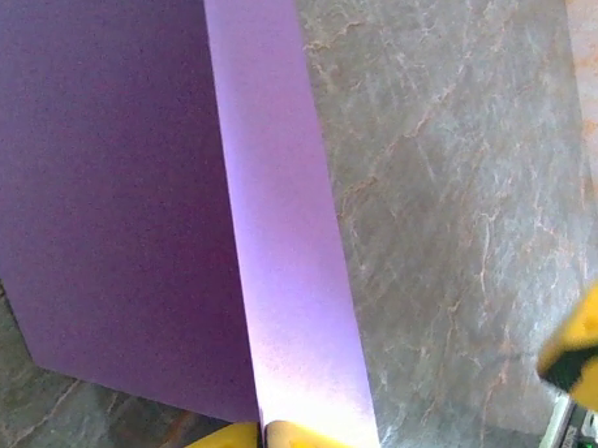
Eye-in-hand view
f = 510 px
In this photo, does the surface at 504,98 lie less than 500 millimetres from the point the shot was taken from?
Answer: yes
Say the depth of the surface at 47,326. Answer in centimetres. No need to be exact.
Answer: 10 centimetres
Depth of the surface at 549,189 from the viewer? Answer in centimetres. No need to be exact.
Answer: 42 centimetres
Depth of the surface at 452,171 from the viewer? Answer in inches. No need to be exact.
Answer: 11 inches
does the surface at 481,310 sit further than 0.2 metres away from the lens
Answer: yes
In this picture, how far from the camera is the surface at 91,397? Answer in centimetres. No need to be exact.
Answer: 11 centimetres
